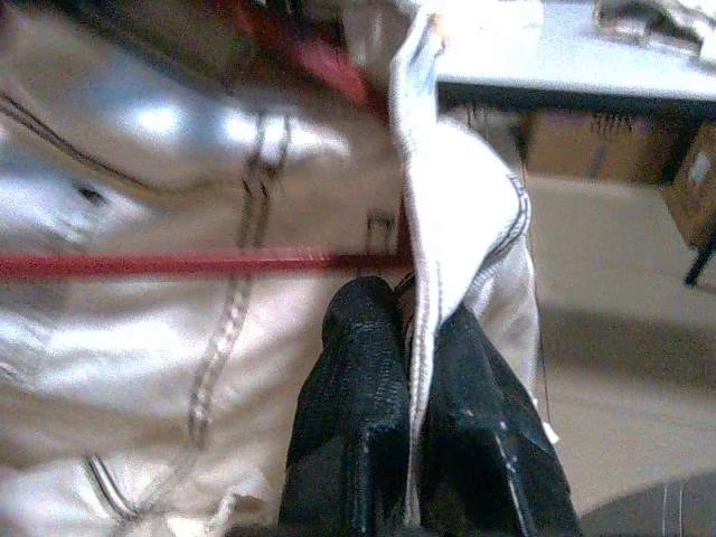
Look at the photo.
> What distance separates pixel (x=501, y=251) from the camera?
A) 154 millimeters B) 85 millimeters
B
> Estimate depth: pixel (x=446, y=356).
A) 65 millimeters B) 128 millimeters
A
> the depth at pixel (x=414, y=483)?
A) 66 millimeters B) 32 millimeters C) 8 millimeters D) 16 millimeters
A
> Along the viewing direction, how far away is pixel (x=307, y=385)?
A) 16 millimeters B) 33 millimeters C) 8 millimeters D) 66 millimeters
D
